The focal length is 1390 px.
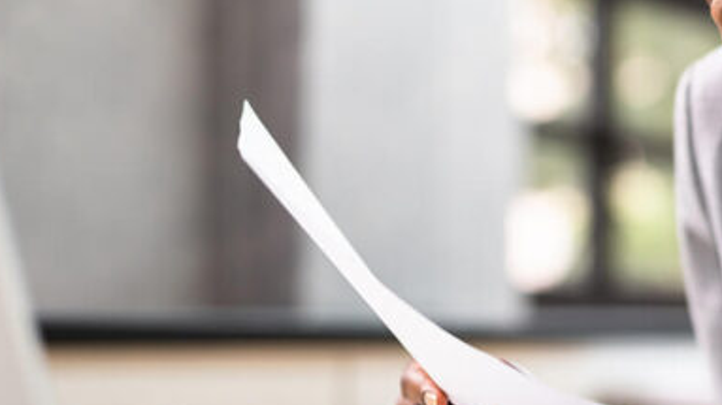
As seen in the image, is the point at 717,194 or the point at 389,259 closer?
the point at 717,194

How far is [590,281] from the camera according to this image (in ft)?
15.2

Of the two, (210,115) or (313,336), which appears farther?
(210,115)

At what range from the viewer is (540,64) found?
4.46 metres

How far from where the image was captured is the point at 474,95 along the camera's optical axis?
366cm

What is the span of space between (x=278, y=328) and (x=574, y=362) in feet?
3.75

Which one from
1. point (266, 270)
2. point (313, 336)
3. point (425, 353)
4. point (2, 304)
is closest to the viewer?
point (2, 304)

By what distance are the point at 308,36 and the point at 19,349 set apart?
8.72ft

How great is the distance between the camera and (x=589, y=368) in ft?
11.7

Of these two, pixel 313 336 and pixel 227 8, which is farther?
pixel 227 8

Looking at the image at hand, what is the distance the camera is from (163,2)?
3102 mm

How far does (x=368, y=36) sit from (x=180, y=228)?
656 millimetres

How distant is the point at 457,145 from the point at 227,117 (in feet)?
2.29

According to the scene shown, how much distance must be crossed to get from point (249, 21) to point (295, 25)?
11 centimetres

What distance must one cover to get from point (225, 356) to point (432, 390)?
1454 millimetres

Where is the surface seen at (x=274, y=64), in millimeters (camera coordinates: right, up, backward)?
(-196, 313, -3191)

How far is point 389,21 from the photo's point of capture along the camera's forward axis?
3.42 meters

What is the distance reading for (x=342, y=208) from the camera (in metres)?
3.29

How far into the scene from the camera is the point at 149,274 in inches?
121

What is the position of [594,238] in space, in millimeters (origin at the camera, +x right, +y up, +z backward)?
(787, -121, -4648)

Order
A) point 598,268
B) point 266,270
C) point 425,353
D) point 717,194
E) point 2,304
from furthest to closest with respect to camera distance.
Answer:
1. point 598,268
2. point 266,270
3. point 717,194
4. point 425,353
5. point 2,304

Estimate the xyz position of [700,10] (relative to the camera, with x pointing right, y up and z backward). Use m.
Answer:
(1.26, 0.72, -5.09)

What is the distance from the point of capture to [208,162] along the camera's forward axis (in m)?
3.16
